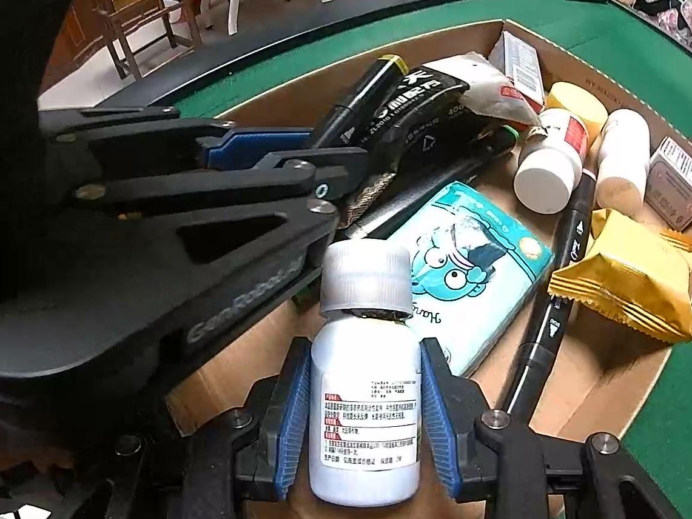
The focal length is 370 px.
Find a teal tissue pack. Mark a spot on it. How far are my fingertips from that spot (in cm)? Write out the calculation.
Where the fingertips would meet: pixel (363, 352), depth ≈ 12.9 cm
Teal tissue pack: pixel (476, 263), depth ≈ 13.1 cm
Forward = object depth − fingertip depth = 13.1 − 12.9 = 0.2 cm
Right of the fingertips ≈ 4.1 cm
Down from the fingertips ≈ -3.2 cm
Distance = √(forward² + right² + down²) = √(0.2² + 4.1² + (-3.2)²) = 5.2 cm
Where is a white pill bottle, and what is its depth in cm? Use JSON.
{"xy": [365, 378], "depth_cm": 9.4}
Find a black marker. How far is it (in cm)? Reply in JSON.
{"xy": [530, 373], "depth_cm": 12.0}
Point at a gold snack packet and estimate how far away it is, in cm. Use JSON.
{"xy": [631, 274], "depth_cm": 10.9}
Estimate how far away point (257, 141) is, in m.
0.120
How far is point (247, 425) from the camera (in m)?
0.072
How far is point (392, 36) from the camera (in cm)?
27.1
